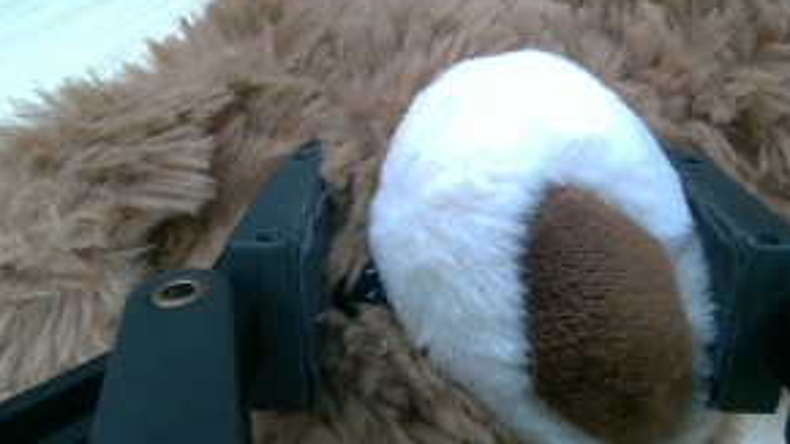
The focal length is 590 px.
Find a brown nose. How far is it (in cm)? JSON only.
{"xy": [611, 344], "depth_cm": 7.6}
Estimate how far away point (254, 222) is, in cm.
8.3
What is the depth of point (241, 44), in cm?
13.4
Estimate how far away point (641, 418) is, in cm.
7.7
